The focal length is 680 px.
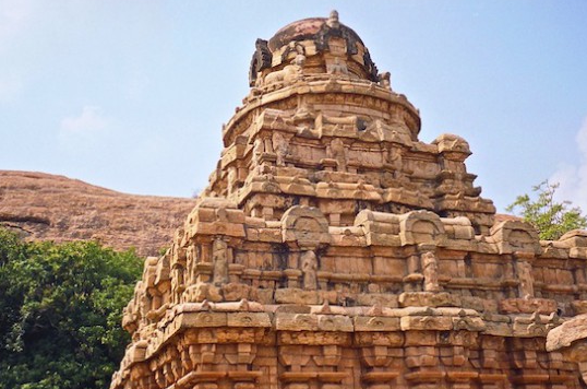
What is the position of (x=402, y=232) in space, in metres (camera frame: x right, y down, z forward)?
(2.39, 0.83, 15.01)

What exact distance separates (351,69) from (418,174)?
16.3 ft

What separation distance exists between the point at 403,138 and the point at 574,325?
11582mm

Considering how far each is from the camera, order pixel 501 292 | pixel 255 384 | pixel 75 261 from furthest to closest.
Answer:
pixel 75 261 > pixel 501 292 > pixel 255 384

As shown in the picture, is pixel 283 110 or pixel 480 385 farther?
pixel 283 110

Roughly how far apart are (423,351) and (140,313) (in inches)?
354

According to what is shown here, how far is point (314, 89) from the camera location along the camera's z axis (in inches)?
779

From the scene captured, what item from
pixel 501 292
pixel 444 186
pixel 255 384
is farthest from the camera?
pixel 444 186

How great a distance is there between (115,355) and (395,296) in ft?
51.3

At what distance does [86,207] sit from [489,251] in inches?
1584

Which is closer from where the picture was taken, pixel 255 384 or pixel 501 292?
pixel 255 384

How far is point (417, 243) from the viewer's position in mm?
14940

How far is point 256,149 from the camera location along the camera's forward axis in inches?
685

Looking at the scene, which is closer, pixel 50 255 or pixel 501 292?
pixel 501 292

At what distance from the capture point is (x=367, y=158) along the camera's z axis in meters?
18.5

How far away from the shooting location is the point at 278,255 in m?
14.3

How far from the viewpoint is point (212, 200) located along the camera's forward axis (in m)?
14.1

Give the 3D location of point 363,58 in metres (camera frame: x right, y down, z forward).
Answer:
(2.37, -4.59, 23.00)

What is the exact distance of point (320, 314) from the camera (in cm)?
1340

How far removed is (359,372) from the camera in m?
13.7

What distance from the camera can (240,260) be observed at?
13.9 metres

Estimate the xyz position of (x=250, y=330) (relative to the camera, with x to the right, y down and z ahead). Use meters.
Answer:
(-0.81, 2.55, 12.68)

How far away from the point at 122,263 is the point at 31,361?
609cm
